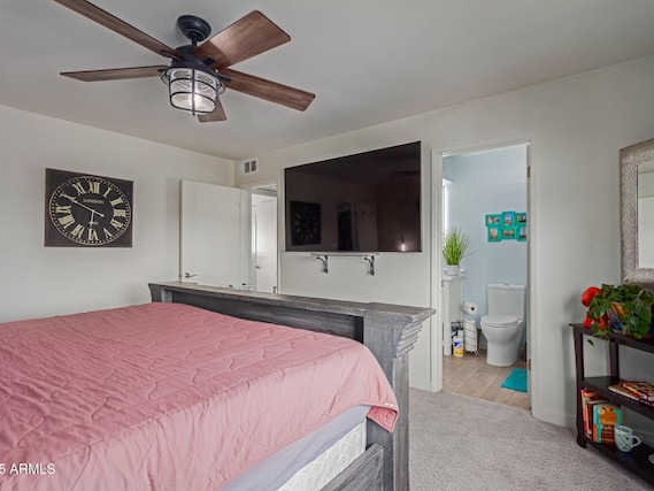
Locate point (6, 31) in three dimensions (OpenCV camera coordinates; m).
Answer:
(-1.67, -1.12, 1.89)

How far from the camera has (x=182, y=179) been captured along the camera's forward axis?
13.2 ft

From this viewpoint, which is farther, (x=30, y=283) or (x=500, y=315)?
(x=500, y=315)

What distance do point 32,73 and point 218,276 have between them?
2.50 meters

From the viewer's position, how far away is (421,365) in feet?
9.78

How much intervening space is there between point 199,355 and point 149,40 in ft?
4.19

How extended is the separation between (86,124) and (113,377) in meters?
3.11

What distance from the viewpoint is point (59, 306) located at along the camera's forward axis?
317cm

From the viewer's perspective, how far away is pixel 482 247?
4210 mm

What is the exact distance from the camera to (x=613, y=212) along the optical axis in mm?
2120

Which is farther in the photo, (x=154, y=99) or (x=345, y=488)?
(x=154, y=99)

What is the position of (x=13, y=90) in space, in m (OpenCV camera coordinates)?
(-2.24, -1.11, 2.59)

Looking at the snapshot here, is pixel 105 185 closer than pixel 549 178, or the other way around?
pixel 549 178

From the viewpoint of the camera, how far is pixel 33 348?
56.2 inches

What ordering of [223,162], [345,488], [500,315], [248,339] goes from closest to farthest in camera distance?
[345,488], [248,339], [500,315], [223,162]

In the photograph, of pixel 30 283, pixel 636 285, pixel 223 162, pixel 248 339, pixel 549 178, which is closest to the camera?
pixel 248 339

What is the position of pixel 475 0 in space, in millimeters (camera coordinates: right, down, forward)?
(696, -1145, 1595)

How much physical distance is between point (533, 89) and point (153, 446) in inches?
115

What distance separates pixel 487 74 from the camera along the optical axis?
7.41 ft

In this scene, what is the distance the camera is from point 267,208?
5.94 m

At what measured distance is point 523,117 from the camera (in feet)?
8.11

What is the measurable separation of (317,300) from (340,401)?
0.62 m

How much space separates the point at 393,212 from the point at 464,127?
34.7 inches
